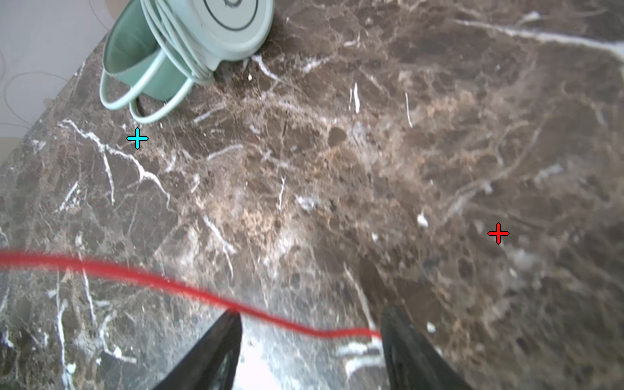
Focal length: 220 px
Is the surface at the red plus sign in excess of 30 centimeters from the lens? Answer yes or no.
No
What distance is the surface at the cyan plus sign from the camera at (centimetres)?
The depth is 26.4 centimeters.
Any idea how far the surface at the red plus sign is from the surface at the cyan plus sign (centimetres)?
Close to 35.6 centimeters.
